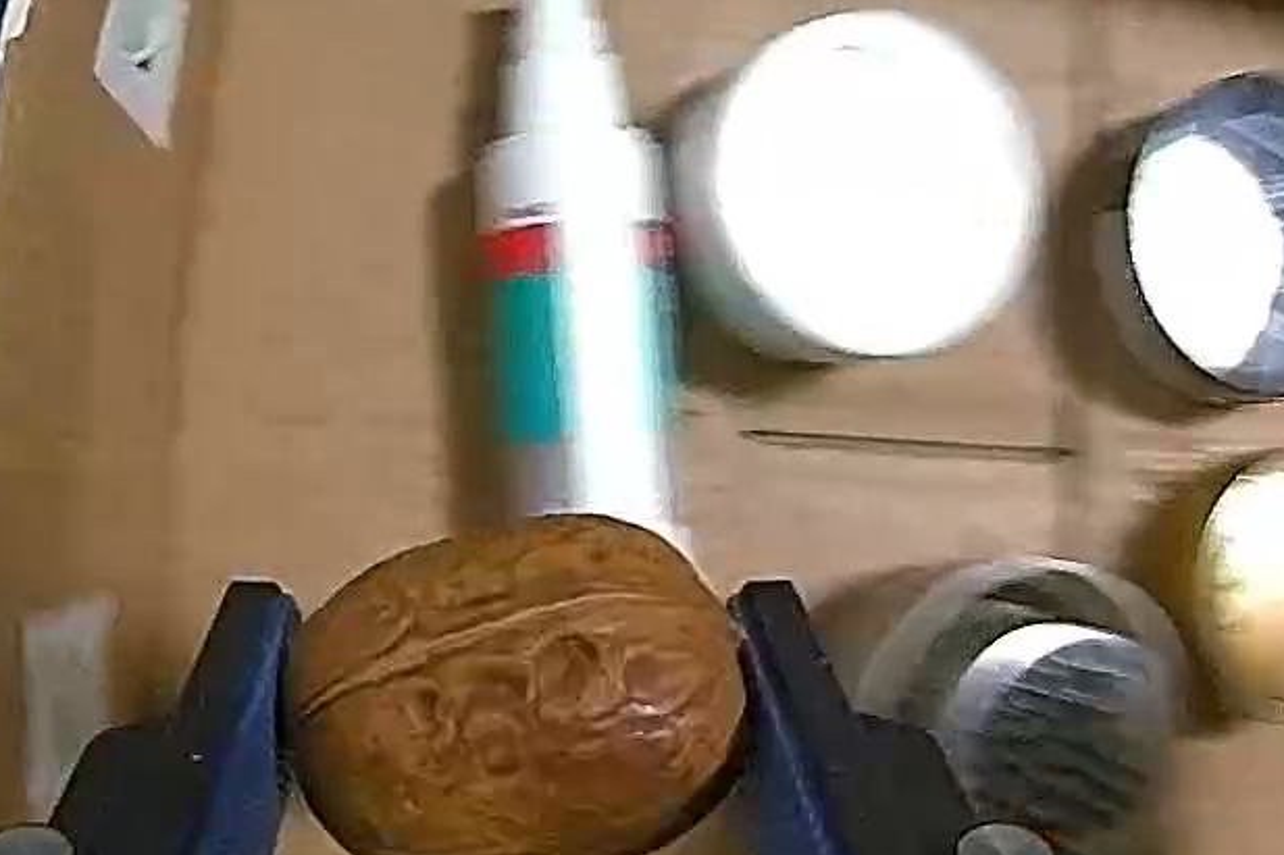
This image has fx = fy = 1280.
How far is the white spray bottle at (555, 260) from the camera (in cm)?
24.9
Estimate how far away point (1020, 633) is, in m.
0.21
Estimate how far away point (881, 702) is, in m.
0.22
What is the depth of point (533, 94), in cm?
25.4
